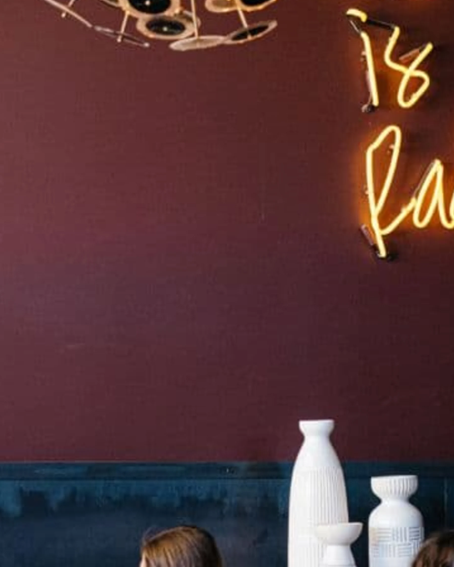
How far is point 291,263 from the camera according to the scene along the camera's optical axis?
7.48m

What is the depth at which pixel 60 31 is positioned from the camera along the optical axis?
24.6 ft

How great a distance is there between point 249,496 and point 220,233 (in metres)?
1.04

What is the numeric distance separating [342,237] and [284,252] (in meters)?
0.24

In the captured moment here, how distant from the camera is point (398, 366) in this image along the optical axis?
7.46 m

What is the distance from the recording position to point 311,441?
6.95 meters

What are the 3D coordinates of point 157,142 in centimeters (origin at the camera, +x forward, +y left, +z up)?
(748, 27, 56)

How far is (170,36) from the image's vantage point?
4329mm

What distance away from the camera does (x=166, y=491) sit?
738 centimetres

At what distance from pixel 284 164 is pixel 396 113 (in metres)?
0.49

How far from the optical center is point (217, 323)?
748cm

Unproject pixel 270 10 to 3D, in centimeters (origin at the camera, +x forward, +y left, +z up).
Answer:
(749, -17, 108)

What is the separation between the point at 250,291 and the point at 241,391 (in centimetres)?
40

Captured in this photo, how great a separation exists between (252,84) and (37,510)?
6.13 ft

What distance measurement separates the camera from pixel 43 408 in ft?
24.4

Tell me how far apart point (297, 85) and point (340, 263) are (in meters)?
0.72

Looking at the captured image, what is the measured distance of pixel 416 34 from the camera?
7.50 metres

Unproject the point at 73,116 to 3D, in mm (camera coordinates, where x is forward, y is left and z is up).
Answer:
(7480, 603, 656)
